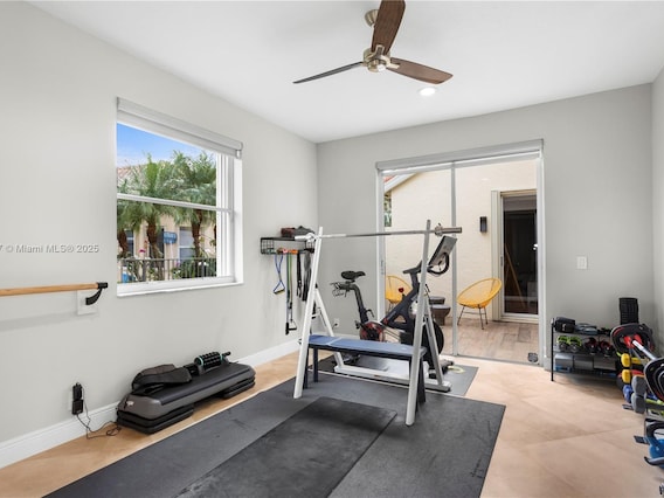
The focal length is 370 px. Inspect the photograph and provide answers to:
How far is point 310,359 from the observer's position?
4.30 meters

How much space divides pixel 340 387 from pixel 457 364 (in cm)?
145

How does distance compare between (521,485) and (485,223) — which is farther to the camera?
(485,223)

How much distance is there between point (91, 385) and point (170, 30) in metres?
2.49

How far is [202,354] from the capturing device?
3.35m

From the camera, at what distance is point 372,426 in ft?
8.47

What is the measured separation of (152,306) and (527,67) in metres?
3.63

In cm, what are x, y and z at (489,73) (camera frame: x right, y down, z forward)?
(133, -150, 322)

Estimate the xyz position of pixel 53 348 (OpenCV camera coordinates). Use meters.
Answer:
(-1.76, 0.63, 2.32)

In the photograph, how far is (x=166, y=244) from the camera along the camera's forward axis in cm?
326

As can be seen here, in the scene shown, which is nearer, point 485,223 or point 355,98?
point 355,98

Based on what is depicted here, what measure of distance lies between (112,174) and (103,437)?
1813 millimetres

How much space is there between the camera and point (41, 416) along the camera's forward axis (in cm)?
226

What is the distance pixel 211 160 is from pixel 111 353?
200cm

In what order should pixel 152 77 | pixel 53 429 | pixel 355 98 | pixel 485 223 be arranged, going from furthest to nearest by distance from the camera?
pixel 485 223 → pixel 355 98 → pixel 152 77 → pixel 53 429

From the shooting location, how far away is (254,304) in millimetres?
4007

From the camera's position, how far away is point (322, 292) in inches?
203

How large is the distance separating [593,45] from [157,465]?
4064 mm

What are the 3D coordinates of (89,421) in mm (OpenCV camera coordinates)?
(-1644, 1167, 2492)

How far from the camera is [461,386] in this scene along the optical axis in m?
3.39

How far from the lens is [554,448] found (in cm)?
234

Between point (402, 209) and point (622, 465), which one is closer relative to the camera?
point (622, 465)

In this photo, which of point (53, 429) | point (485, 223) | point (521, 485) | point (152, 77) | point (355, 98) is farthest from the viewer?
point (485, 223)
